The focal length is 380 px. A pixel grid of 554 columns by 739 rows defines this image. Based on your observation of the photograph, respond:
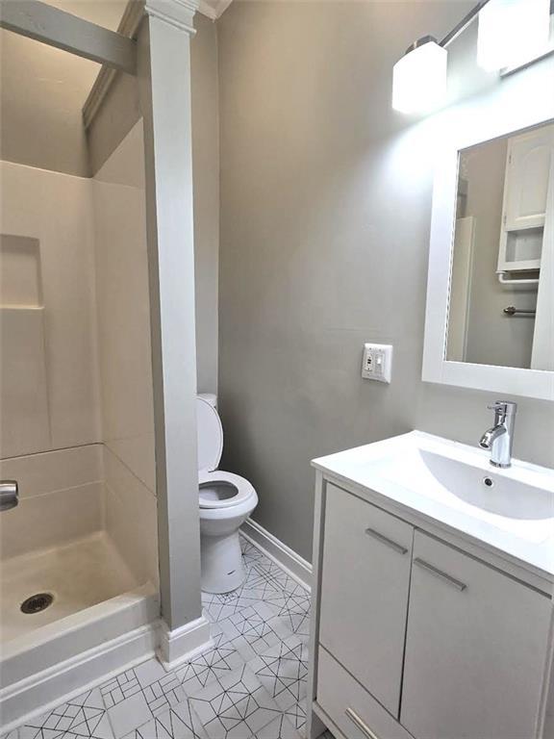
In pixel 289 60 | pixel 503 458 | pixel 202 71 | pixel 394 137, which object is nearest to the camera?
pixel 503 458

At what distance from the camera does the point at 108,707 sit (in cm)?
122

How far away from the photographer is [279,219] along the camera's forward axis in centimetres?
179

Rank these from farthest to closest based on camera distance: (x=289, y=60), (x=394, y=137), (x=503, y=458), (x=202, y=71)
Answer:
(x=202, y=71) → (x=289, y=60) → (x=394, y=137) → (x=503, y=458)

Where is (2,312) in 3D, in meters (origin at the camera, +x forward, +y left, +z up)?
(1.72, 1.23, 0.26)

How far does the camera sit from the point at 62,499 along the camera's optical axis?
1.92 metres

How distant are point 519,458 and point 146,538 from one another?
132 centimetres

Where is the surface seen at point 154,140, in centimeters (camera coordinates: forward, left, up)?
(115, 37, 69)

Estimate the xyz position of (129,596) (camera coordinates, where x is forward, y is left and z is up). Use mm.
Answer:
(1398, 538, -825)

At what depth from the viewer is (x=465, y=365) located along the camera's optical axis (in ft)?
3.63

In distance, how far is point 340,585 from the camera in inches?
39.2

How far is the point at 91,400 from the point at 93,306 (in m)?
0.48

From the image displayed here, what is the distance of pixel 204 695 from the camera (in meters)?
1.26

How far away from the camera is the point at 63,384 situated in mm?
1910

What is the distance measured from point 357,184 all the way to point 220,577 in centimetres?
175

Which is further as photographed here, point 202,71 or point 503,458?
point 202,71

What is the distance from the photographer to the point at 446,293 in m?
1.16

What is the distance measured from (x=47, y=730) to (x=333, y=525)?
1.08 meters

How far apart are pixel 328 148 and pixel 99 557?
2.13 metres

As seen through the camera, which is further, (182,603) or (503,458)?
(182,603)

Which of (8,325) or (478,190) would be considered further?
(8,325)

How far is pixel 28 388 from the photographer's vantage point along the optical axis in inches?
71.6

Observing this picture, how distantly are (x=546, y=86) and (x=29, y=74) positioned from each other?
6.62 feet
